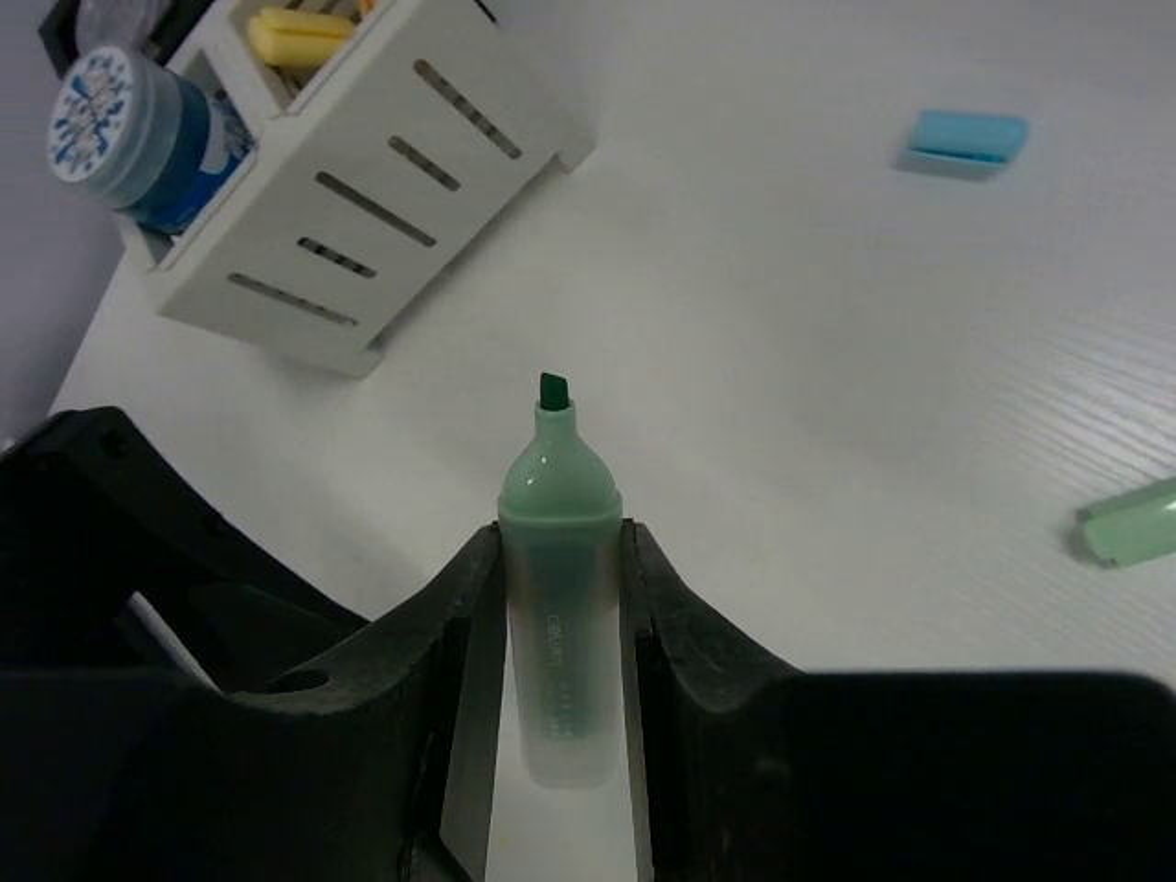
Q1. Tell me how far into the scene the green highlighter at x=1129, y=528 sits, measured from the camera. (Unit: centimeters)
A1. Approx. 24.5 centimeters.

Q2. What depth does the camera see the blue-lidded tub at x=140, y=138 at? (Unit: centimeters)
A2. Approx. 28.2 centimeters.

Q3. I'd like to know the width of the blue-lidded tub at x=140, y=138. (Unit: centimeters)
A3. Approx. 7.3 centimeters.

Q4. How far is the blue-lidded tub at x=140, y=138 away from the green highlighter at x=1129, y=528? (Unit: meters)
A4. Approx. 0.392 meters.

